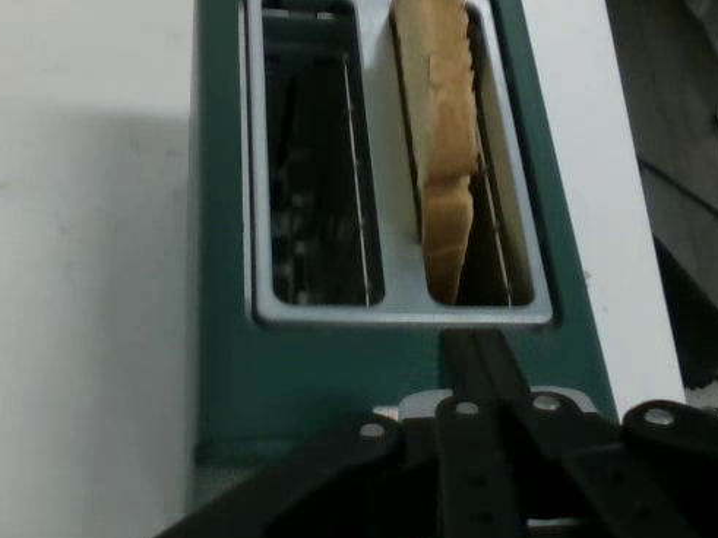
**Question:** the depth at the spot at (243, 247)?
1. 280 mm 2. 129 mm
**Answer:** 1

**Question:** the depth at the spot at (470, 272)?
1. 580 mm 2. 325 mm
**Answer:** 2

**Question:** the depth at the spot at (132, 91)?
1. 333 mm 2. 507 mm
**Answer:** 2

**Question:** the depth at the spot at (418, 307)?
1. 157 mm 2. 277 mm 3. 491 mm 4. 868 mm
**Answer:** 2

**Question:** the depth at the spot at (464, 132)?
1. 146 mm 2. 81 mm 3. 260 mm 4. 466 mm
**Answer:** 3

**Question:** the depth at the spot at (342, 383)?
1. 262 mm 2. 1234 mm 3. 2679 mm 4. 569 mm
**Answer:** 1

**Question:** Depth reading at the spot at (231, 388)?
1. 257 mm 2. 427 mm
**Answer:** 1

